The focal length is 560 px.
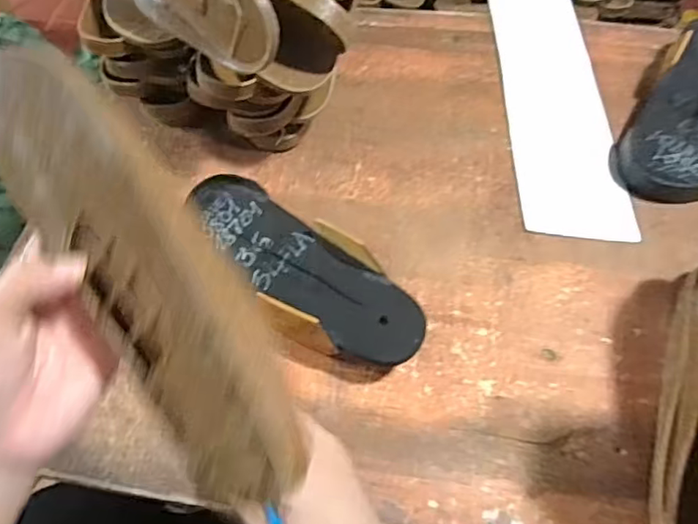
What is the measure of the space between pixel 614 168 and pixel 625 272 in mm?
119

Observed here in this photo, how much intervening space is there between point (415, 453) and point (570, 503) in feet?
0.35

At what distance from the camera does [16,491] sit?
0.915 ft

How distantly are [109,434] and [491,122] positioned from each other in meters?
0.48

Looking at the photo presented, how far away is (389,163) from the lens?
580 millimetres

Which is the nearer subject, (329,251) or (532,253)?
(329,251)

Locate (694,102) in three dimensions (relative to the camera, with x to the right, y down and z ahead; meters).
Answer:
(0.347, -0.165, 0.602)

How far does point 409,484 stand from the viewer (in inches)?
16.66

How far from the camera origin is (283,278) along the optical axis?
46.1 cm

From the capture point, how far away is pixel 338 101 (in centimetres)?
61.4

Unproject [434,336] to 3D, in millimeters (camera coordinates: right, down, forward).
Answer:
(67, 59, 480)

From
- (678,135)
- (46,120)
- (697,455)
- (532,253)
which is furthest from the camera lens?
(678,135)

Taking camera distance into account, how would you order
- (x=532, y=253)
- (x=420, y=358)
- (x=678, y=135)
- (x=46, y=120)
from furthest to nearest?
(x=678, y=135), (x=532, y=253), (x=420, y=358), (x=46, y=120)

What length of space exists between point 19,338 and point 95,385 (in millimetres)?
47

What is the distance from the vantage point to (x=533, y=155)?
591 millimetres

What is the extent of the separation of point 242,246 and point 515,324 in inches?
9.31

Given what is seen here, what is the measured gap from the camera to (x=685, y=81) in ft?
2.01

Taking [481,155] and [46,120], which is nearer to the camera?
[46,120]

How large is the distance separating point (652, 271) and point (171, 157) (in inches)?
18.14

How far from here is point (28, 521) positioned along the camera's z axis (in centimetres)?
59.2

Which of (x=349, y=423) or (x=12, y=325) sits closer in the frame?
(x=12, y=325)

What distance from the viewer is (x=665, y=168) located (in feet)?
1.86

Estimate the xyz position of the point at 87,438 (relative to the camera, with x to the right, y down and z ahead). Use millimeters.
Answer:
(-196, 130, 414)
